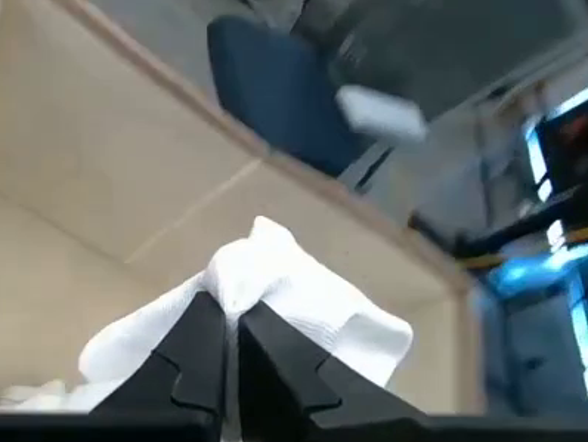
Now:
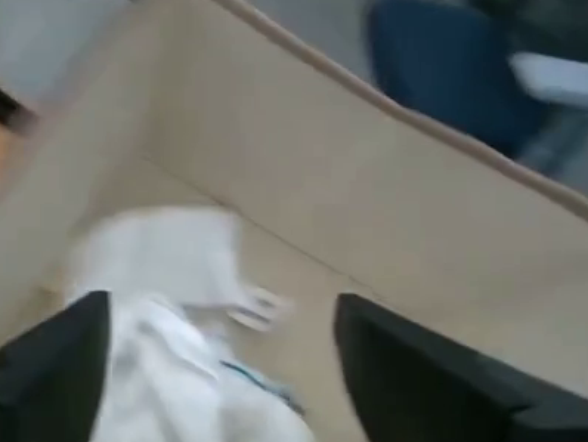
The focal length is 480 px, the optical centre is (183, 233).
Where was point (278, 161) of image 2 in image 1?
[129, 192]
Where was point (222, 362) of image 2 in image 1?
hidden
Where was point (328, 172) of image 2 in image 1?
[184, 206]
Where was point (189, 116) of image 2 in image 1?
[26, 134]
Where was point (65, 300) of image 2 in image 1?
out of view
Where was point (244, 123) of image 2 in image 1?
[91, 148]
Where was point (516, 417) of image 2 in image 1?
on the gripper
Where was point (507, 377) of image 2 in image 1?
on the gripper
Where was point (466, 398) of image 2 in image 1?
on the gripper
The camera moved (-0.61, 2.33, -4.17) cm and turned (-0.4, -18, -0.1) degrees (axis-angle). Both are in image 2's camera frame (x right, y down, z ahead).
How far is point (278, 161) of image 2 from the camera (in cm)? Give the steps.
In image 1: (129, 192)
Lens distortion: small
With the camera's turn undone = (129, 192) rotated by (0.4, 18, 0.1) degrees = (281, 188)
Disparity in y = 188 − 161 = 27 px
Pixels from centre = 188 − 233 = -45 px
Depth = (focal length × move down − pixels from centre × move ahead) ÷ disparity = (480 × 2.33 − (-45) × (-4.17)) ÷ 27 = (1118.4 − 187.65) ÷ 27 = 930.75 ÷ 27 = 34.5 cm
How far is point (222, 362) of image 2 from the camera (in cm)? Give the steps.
In image 1: hidden, so can't triangulate
Depth ≈ 36.6 cm
